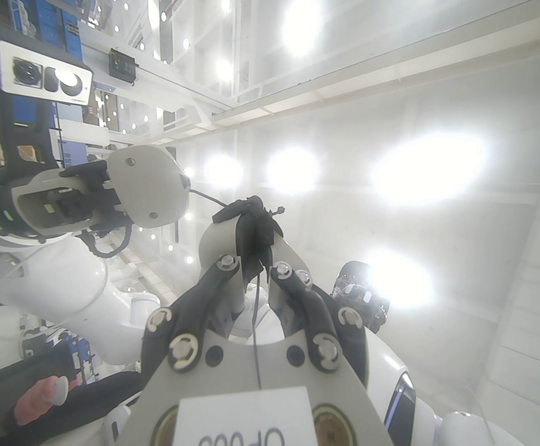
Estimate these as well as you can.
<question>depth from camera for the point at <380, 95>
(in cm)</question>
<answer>326.3</answer>
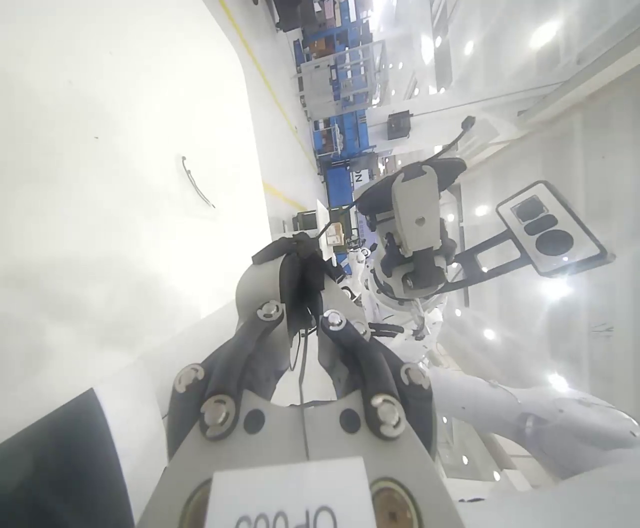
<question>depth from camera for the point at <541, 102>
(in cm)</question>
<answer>367.4</answer>
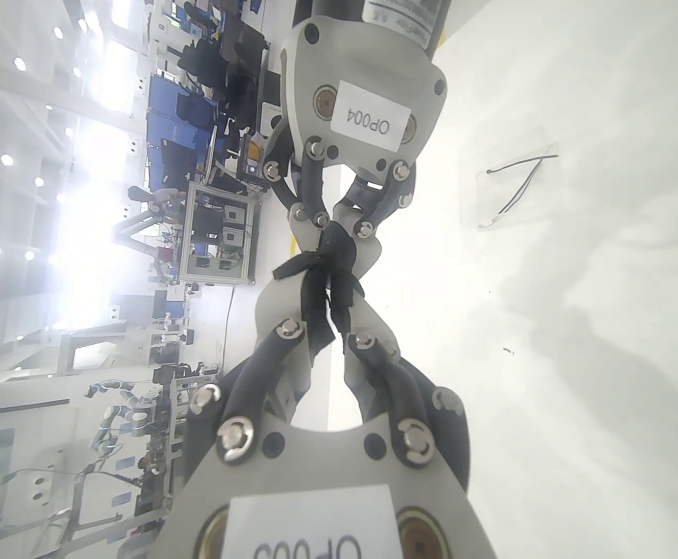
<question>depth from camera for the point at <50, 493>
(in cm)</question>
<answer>354.1</answer>
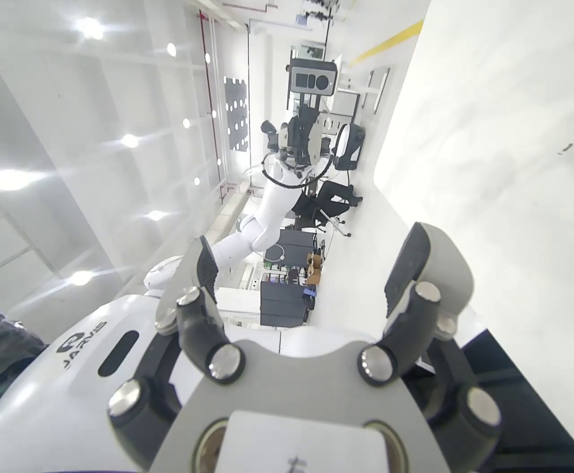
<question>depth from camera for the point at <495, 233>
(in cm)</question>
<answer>25.8</answer>
